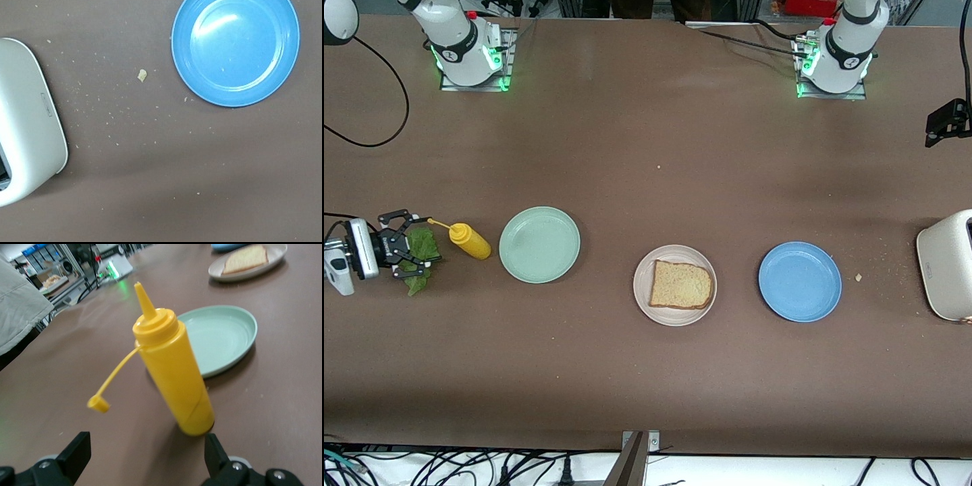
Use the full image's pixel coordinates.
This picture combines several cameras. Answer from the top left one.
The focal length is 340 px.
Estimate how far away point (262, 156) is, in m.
0.60
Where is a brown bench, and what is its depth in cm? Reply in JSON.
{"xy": [184, 208], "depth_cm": 62.0}
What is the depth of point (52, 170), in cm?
51.9
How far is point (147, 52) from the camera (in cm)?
54.9
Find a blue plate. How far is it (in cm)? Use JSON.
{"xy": [235, 39], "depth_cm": 53.7}
